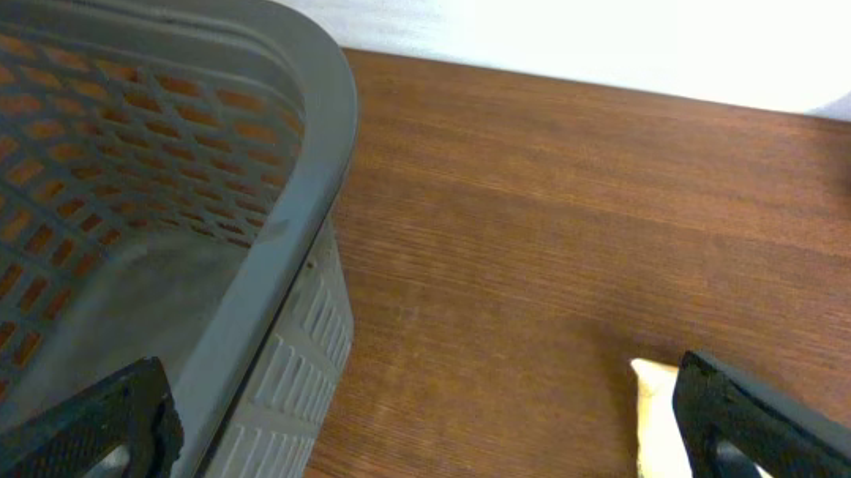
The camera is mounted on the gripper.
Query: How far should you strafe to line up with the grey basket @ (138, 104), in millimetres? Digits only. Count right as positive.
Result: -171
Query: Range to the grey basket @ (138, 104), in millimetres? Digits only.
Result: 304
